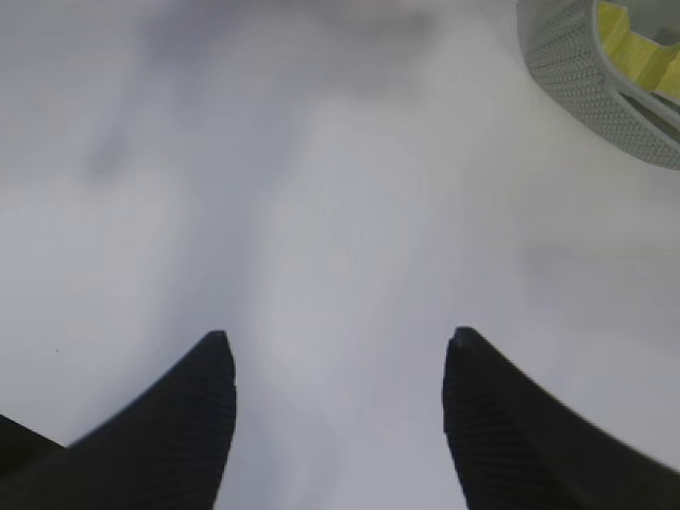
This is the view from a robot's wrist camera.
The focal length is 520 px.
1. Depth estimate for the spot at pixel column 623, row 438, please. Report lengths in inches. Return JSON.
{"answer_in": 14.6}
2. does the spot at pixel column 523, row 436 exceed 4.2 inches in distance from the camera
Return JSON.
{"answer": false}
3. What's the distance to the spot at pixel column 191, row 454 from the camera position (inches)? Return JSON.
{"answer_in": 3.4}
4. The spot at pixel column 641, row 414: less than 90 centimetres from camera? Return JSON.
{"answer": true}
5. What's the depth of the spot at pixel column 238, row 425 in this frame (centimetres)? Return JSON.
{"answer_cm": 33.2}
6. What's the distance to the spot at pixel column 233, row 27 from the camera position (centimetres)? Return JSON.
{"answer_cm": 30.6}
